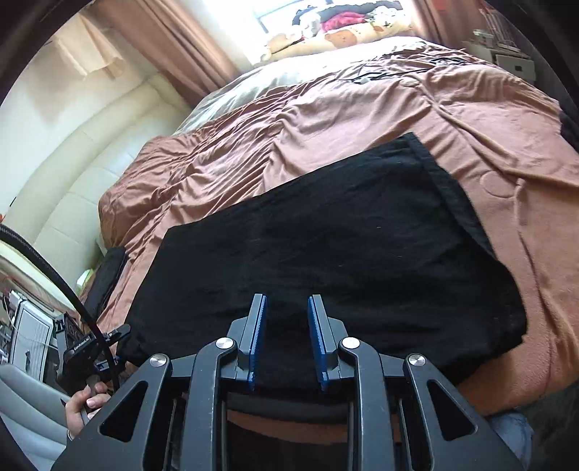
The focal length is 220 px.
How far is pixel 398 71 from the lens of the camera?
0.430 meters

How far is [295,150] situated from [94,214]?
3.238 ft

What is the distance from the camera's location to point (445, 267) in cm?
15.1

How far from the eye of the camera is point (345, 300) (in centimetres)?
19.0

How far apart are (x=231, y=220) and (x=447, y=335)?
1.098 ft

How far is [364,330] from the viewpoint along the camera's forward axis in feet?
0.532

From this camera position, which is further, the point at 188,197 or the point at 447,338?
the point at 188,197

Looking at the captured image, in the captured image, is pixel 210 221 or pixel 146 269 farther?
pixel 146 269

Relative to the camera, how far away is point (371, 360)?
2.69 inches

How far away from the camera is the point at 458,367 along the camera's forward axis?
0.370 ft

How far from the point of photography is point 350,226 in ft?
0.756

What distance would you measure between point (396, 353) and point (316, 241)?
0.146 m

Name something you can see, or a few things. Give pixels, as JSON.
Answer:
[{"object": "brown blanket", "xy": [507, 151]}, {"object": "cream padded wall", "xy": [72, 163]}]

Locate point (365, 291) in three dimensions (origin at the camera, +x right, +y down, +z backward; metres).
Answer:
(0.067, 0.037, -0.184)

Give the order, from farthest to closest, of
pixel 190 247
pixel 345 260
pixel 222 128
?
pixel 222 128 > pixel 190 247 > pixel 345 260

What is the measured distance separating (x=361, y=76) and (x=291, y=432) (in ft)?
2.657

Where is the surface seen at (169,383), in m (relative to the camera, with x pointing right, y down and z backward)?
(-0.040, 0.046, -0.060)

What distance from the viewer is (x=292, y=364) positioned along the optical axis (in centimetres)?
18.3
